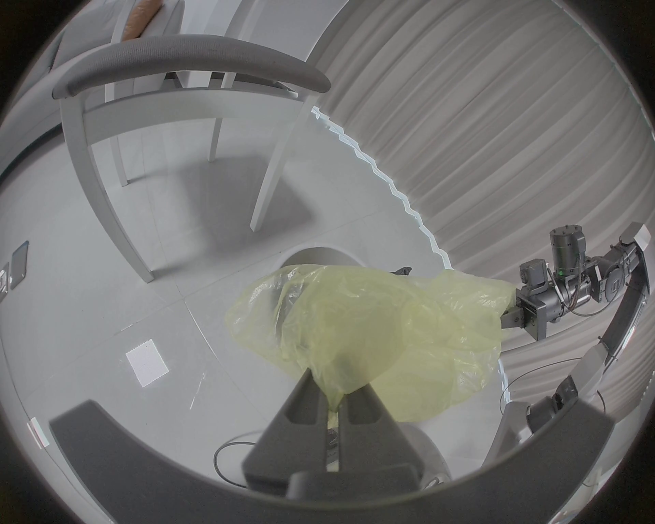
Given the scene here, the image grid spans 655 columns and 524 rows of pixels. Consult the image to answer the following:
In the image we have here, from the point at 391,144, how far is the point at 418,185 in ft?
1.302

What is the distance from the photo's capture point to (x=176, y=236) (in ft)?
1.278

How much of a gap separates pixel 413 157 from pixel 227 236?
1.376 meters

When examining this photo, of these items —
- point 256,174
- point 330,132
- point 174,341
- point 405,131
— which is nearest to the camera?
point 174,341

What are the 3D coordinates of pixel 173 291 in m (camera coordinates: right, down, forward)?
(-0.374, 0.067, 0.339)

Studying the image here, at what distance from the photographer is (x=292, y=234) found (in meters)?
0.602

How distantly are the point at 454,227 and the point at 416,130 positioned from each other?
76.6 centimetres

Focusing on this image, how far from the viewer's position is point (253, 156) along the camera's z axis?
68.3 cm

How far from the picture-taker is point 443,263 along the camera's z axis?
49.60 inches

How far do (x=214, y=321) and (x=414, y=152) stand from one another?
5.071ft

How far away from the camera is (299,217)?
0.657 meters

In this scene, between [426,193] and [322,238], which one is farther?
[426,193]

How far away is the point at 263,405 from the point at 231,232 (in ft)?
1.559

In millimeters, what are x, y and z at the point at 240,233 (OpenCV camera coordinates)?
(-269, -92, 501)

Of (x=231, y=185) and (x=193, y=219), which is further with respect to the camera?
(x=231, y=185)

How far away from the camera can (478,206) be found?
0.974 metres

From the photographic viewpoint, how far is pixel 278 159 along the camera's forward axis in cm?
33.4

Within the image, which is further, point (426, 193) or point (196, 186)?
point (426, 193)

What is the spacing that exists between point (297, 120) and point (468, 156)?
1.251 metres

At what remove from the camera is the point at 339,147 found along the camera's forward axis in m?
1.209

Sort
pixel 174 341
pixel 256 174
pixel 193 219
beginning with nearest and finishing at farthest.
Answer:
pixel 174 341 < pixel 193 219 < pixel 256 174

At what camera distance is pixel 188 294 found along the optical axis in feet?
1.168

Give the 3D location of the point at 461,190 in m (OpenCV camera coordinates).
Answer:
(0.935, -0.512, 1.009)
